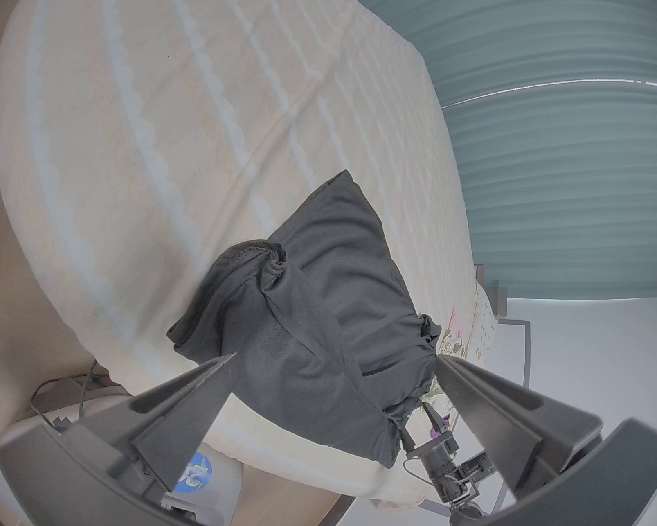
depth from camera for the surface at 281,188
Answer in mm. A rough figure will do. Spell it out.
two hundred ten millimetres

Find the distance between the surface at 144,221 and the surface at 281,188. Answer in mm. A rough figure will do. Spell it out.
one hundred twenty-nine millimetres

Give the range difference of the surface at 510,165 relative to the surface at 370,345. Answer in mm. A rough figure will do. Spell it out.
seven hundred seventy-four millimetres

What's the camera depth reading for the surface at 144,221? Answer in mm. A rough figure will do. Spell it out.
one hundred twenty-two millimetres

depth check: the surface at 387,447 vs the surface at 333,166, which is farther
the surface at 387,447

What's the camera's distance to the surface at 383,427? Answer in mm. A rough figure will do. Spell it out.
three hundred forty millimetres

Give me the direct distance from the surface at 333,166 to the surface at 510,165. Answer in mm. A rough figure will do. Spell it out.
one thousand five hundred ninety-one millimetres

